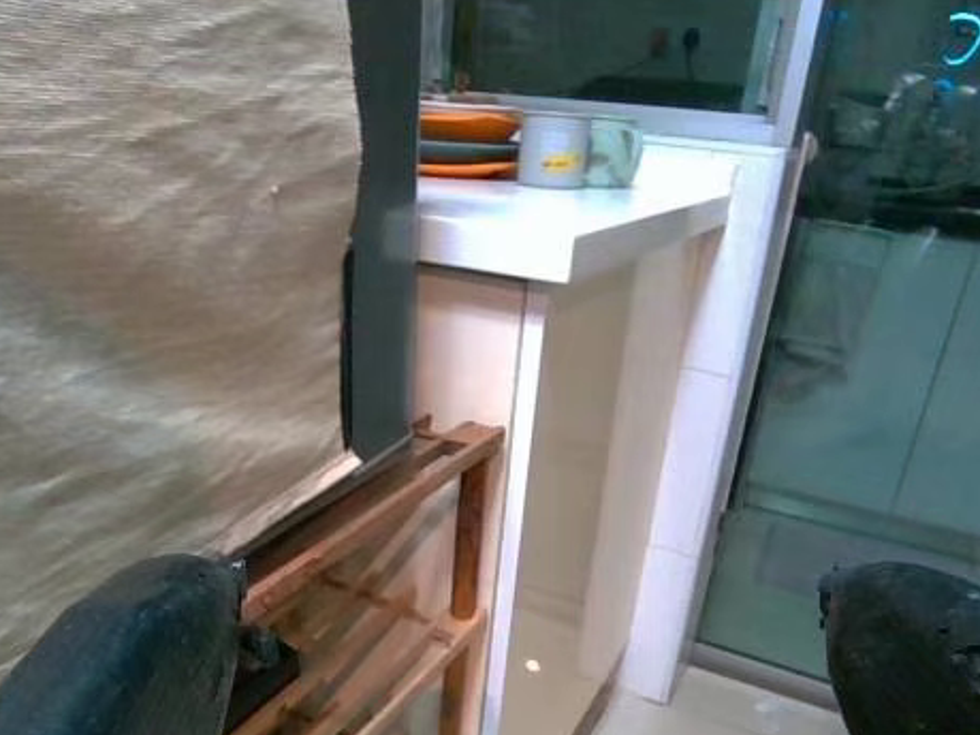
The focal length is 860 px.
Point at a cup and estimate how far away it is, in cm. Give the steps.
Location: (554, 142)
Endpoints: (522, 148), (588, 153)
Apparent span = √((588 - 522)² + (153 - 148)²) = 66 px
True span ≈ 7.3 cm
Distance from the camera = focal length × true span / apparent span = 860 × 7.3 / 66 = 95.1 cm
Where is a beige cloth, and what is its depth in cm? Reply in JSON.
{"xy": [71, 208], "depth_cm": 31.0}
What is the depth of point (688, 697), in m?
1.363
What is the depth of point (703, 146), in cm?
102.2
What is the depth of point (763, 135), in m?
1.073
